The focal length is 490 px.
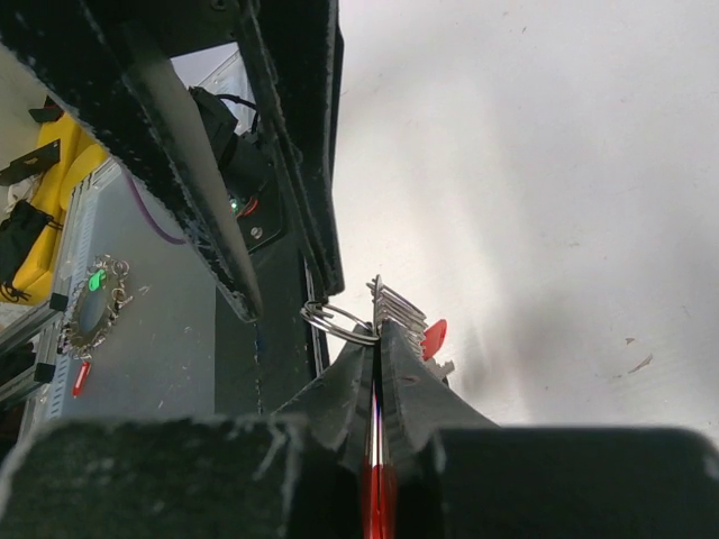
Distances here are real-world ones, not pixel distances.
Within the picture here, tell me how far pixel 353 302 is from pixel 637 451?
416 millimetres

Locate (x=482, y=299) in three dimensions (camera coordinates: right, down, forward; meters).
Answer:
(0.095, 0.023, 0.368)

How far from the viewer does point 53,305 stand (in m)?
0.82

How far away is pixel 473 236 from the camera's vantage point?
1.292 ft

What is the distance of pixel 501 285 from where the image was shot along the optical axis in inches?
14.25

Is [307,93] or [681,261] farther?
[681,261]

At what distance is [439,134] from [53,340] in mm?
707

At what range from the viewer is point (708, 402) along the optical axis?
0.852 ft

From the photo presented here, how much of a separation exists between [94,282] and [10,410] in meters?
0.27

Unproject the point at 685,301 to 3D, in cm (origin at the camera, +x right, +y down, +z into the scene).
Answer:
(19.9, 1.9, 28.4)

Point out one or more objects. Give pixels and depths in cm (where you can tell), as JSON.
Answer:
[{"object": "metal clips", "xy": [401, 305]}, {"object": "small wire split ring", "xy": [337, 322]}, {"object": "green tag", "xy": [97, 277], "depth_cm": 77.5}]

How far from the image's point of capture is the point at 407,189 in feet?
1.50

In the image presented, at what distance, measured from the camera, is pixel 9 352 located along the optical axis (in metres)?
0.89

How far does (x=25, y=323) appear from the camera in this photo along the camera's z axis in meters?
0.86

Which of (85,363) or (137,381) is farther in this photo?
(85,363)

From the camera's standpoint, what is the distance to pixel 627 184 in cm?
33.2

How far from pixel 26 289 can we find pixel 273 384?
88.87 inches

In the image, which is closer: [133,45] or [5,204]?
[133,45]
